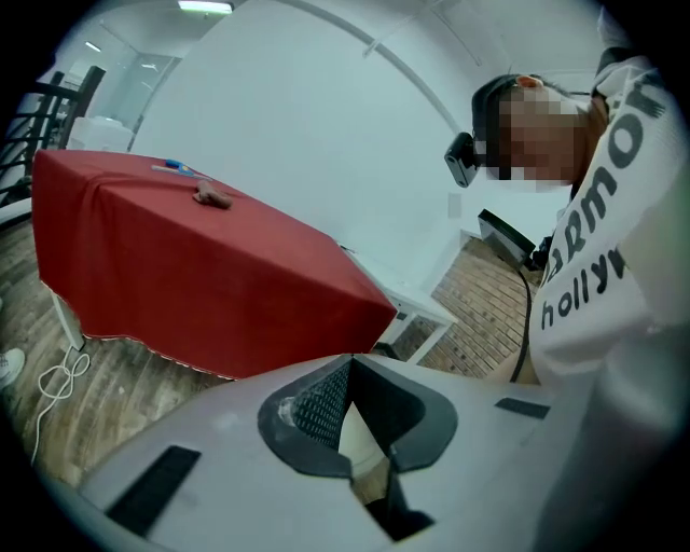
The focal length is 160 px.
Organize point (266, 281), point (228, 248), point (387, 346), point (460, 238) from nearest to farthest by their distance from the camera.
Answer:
1. point (228, 248)
2. point (266, 281)
3. point (460, 238)
4. point (387, 346)

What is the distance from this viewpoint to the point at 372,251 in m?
1.26

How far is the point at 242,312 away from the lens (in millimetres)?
279

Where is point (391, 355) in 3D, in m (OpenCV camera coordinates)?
(0.445, 0.816, 1.555)

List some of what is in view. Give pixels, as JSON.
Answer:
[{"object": "ceiling lamp", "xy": [206, 8]}]

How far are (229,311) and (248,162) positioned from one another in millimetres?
937

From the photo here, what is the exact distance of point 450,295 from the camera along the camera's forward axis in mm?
1315

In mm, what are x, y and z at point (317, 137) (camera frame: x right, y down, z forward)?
(-186, -833, 797)

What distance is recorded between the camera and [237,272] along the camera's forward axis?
0.25 m

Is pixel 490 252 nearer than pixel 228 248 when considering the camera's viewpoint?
No

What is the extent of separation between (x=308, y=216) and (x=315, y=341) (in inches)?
33.61

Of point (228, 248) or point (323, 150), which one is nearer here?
point (228, 248)

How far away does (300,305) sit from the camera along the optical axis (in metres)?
0.32

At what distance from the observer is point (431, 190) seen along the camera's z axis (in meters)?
1.18

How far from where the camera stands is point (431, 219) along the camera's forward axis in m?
1.29

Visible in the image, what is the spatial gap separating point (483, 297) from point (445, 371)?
66.5cm

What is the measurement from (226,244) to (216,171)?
93.3 centimetres

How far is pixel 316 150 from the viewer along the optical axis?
83.2cm
